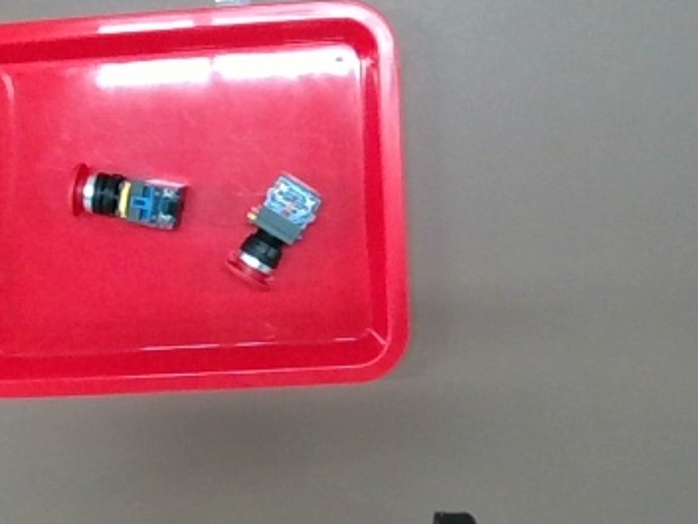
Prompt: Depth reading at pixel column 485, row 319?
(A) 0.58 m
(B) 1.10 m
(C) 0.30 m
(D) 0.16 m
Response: (A)

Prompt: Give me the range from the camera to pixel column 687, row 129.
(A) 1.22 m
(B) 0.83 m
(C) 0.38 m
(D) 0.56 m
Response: (D)

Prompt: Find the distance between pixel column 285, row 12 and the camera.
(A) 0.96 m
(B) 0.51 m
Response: (B)

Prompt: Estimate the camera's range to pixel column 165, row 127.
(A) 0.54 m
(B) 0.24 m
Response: (A)

